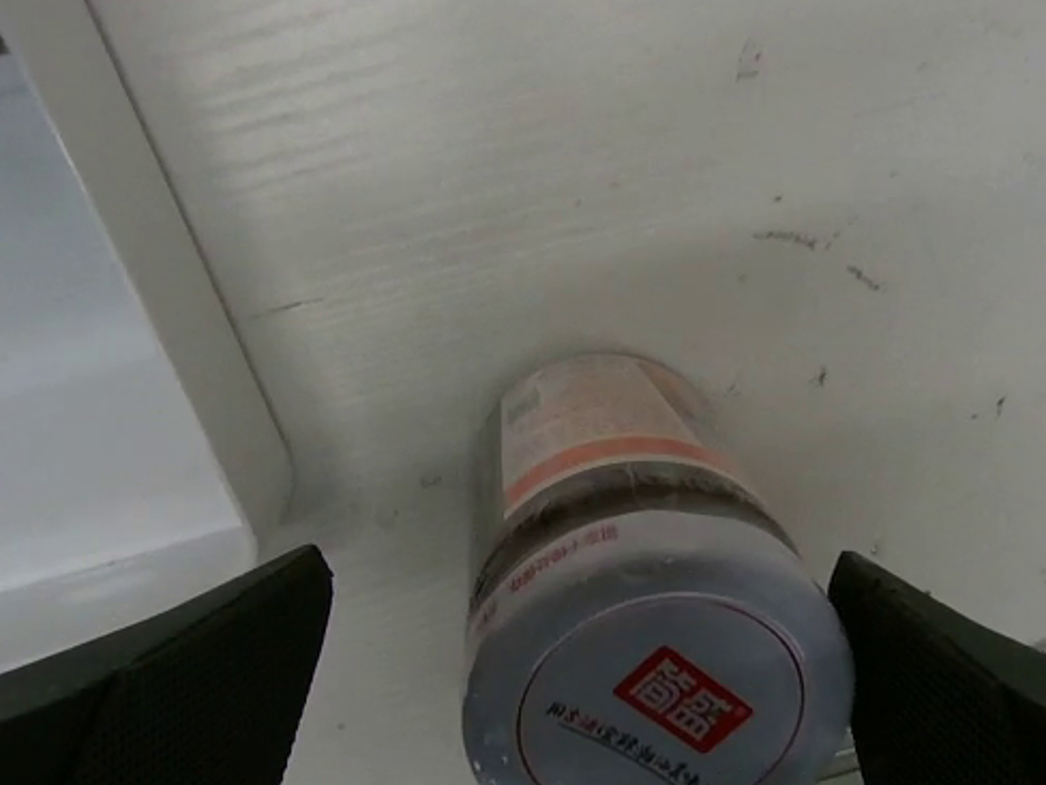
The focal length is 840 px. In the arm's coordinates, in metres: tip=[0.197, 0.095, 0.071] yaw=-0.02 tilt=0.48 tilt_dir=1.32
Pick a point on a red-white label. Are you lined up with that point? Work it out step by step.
Red-white label: at (667, 689)
Going straight down, the gripper lands at: (578, 571)
Error right in the picture ~ 0.010 m
Error up in the picture ~ 0.004 m
Picture right, in the arm's axes = (cos(yaw), sin(yaw)) = (cos(-0.02), sin(-0.02)) = (1.000, -0.020)
Picture up, in the arm's axes = (-sin(yaw), cos(yaw)) = (0.020, 1.000)
Move = error right * picture right + error up * picture up = 0.010 * (1.000, -0.020) + 0.004 * (0.020, 1.000) = (0.010, 0.004) m
Target = tip + move = (0.197, 0.095) + (0.010, 0.004) = (0.207, 0.099) m
Length of the move = sqrt(0.010**2 + 0.004**2) = 0.011 m
Lined up (within 0.02 m)? 0.011 < 0.02, so yes
